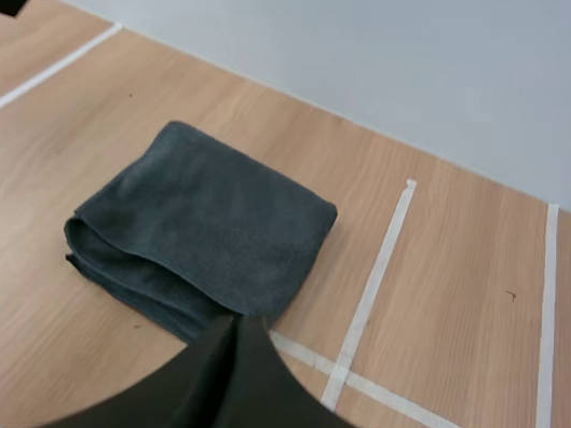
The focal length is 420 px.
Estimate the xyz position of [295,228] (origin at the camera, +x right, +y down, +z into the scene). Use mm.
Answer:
(9, 13, 376)

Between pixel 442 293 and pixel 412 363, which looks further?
pixel 442 293

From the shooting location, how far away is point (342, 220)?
0.430 m

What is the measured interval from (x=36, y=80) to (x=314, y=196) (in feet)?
1.193

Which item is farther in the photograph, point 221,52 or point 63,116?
point 221,52

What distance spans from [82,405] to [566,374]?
0.396m

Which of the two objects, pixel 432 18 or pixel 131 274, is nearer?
pixel 131 274

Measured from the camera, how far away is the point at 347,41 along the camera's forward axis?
458 mm

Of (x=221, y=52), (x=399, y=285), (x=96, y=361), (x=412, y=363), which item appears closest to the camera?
(x=96, y=361)

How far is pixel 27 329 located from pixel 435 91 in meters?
0.447

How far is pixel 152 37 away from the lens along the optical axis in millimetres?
575

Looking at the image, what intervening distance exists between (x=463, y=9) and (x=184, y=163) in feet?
0.971

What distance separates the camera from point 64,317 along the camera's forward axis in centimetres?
32.9

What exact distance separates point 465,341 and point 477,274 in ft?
0.252

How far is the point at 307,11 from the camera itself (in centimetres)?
45.4

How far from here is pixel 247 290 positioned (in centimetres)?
33.5

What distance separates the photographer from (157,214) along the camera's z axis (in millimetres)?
355

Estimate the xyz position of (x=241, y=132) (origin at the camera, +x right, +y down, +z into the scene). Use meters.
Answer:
(-0.051, -0.095, 0.488)

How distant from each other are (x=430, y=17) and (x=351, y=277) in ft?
0.862

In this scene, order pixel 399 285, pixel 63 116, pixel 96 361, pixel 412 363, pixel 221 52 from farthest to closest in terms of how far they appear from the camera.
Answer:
pixel 221 52 → pixel 63 116 → pixel 399 285 → pixel 412 363 → pixel 96 361

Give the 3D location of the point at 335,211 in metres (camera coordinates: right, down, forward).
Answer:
(0.047, -0.002, 0.397)

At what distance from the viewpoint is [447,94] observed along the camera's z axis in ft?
1.480

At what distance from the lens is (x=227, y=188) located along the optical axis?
390 millimetres
